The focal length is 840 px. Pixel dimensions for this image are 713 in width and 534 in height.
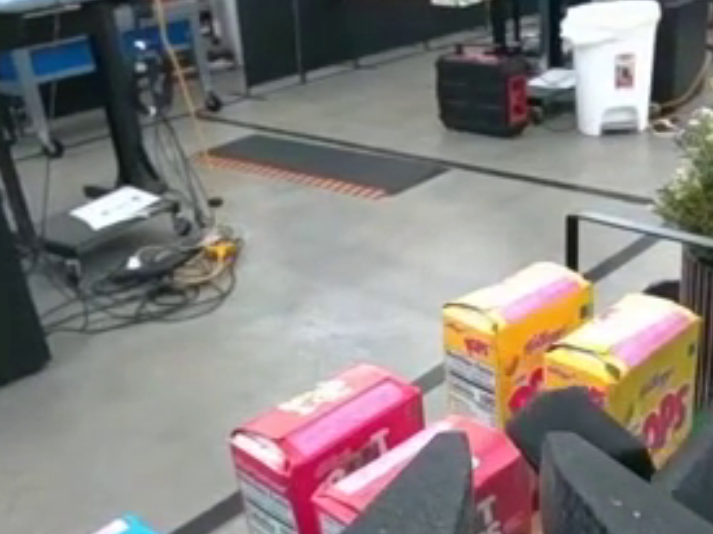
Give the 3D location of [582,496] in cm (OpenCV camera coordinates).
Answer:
(2.3, 2.3, 8.2)

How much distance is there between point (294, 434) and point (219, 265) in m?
2.877

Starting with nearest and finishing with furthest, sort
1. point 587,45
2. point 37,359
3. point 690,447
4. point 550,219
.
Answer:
point 690,447
point 37,359
point 550,219
point 587,45

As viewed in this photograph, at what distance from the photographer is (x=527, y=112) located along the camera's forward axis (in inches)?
165.34

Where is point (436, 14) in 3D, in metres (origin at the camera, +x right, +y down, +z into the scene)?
(0.622, -1.898, 6.429)

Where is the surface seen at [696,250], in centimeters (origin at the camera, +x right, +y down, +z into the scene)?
(23.0, -1.2, 55.2)

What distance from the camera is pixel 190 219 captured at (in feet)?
11.564

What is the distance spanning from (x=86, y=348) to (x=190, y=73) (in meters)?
3.123

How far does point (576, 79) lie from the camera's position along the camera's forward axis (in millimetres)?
4082

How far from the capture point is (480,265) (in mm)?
2887

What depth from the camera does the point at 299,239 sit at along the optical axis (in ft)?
10.811

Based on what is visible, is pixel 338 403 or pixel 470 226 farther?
pixel 470 226

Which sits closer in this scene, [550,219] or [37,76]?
[550,219]

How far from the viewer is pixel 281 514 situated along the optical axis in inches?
12.94

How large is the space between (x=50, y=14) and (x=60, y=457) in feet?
5.667

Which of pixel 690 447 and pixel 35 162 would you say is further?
pixel 35 162

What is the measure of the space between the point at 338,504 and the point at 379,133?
14.245ft

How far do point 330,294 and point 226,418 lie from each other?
73.1 centimetres

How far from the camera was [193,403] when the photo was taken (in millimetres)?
2288

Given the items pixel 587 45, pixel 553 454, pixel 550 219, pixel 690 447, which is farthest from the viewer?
pixel 587 45

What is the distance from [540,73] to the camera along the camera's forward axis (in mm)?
4334

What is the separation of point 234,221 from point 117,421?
1439 mm

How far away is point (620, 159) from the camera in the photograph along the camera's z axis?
147.37 inches
